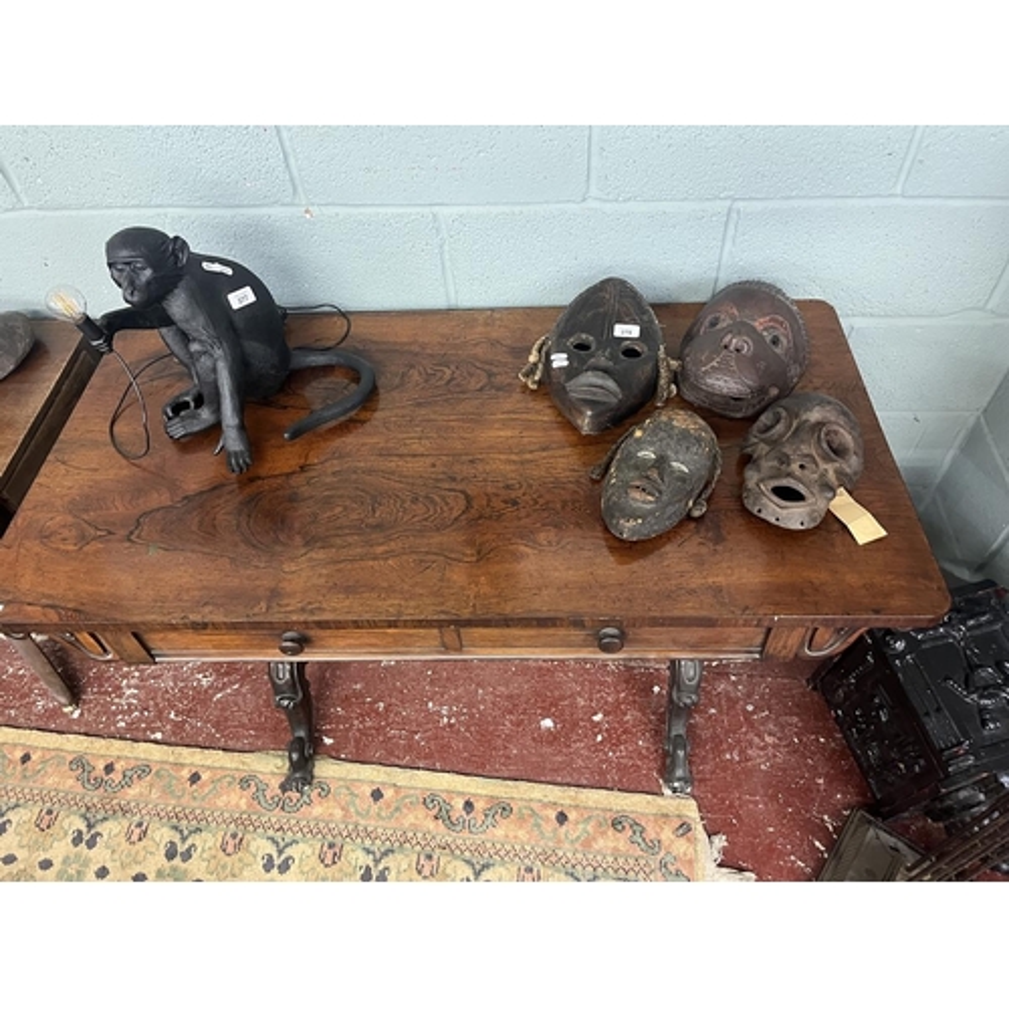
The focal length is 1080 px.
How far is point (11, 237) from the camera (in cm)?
173.2
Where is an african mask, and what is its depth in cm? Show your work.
Position in the image: (602, 358)
Endpoints: (572, 422), (634, 289)
Size in pixels = √((634 - 572)² + (422 - 289)²) = 147 px
True size ≈ 21.0 cm
Depth = focal length · true size / size in pixels = 1080 · 21.0 / 147 = 154.3 cm
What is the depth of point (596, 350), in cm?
153.5
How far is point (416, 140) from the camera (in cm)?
156.6
